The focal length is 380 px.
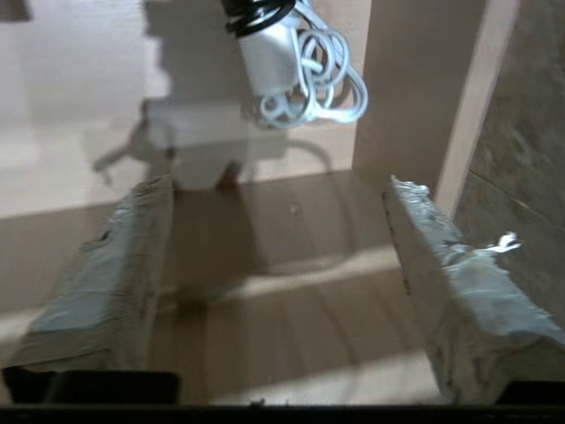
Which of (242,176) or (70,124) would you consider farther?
(242,176)

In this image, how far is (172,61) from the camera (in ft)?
0.900

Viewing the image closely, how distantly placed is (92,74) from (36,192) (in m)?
0.107

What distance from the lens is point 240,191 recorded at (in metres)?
0.339

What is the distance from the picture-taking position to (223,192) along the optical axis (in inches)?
13.24

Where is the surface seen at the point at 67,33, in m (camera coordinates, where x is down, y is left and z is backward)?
(-0.120, 0.144, -0.242)

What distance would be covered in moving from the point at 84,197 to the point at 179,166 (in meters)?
0.083

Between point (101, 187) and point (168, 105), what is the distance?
3.49 inches

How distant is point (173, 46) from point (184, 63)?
1.4cm

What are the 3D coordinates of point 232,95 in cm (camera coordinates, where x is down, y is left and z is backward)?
(-9.3, 4.1, -30.4)

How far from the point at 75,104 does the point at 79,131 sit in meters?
0.020

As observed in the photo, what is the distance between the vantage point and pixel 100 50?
254mm

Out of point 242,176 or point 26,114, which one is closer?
point 26,114

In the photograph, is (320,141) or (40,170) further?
(320,141)

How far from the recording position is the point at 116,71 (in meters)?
0.264

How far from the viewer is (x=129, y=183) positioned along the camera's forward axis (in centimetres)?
31.0

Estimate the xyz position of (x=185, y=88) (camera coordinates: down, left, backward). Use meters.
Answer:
(-0.095, 0.075, -0.288)

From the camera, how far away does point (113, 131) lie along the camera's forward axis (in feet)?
0.933

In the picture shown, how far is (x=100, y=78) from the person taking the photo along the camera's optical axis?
0.263 meters

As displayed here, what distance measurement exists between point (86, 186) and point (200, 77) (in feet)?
0.423

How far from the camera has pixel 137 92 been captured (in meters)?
0.277
